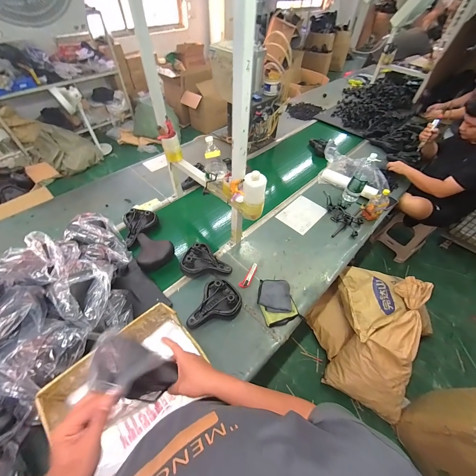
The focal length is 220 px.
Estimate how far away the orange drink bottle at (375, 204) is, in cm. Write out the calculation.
Opposite edges: (389, 190), (365, 219)
Physical span: about 23.2 cm
Span in the image = sqrt((389 - 365)^2 + (219 - 190)^2) = 38 px
Distance = focal length * physical span / span in the image = 220 * 23.2 / 38 = 134.3 cm
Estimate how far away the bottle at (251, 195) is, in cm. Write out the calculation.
Opposite edges: (256, 170), (250, 220)
Physical span: about 21.7 cm
Span in the image = sqrt((256 - 250)^2 + (220 - 170)^2) = 50 px
Distance = focal length * physical span / span in the image = 220 * 21.7 / 50 = 95.5 cm
